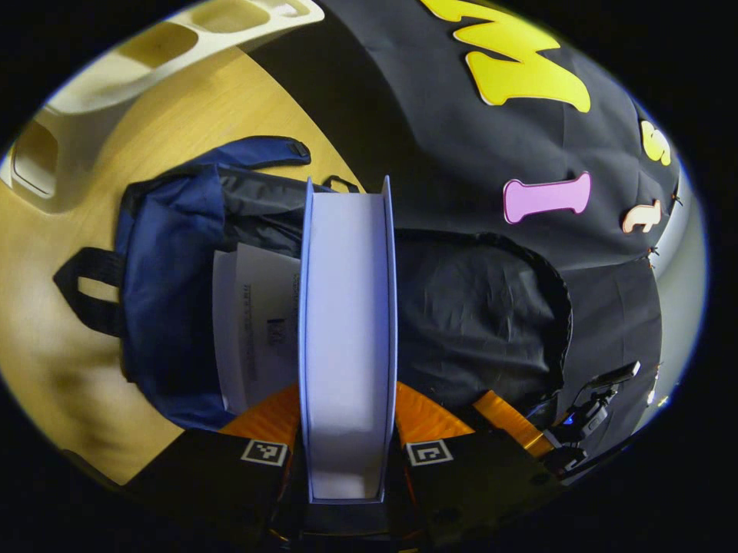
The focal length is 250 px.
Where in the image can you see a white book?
(253, 322)

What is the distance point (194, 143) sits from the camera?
0.556ft

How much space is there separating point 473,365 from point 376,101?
18.33 inches

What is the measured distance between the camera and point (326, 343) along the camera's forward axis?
9.1 centimetres

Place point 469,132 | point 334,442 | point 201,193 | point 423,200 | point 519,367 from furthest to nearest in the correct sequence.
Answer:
1. point 423,200
2. point 469,132
3. point 519,367
4. point 201,193
5. point 334,442

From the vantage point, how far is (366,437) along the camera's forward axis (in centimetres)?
8.4

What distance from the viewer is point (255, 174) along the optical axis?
186 millimetres

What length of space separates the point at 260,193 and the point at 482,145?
429 mm

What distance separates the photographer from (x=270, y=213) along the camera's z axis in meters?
0.201

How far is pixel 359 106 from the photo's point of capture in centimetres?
33.5

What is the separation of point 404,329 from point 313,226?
0.151 meters

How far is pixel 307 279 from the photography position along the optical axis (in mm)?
94

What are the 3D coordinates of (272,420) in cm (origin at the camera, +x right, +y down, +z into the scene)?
(-4.0, 7.1, 8.2)

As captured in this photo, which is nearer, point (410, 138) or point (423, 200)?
point (410, 138)

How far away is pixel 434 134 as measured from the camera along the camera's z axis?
0.375m

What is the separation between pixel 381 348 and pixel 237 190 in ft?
0.617

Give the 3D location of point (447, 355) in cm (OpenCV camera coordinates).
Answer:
(7.5, 8.4, 21.0)

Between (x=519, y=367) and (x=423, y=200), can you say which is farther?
(x=423, y=200)

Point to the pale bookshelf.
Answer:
(91,84)
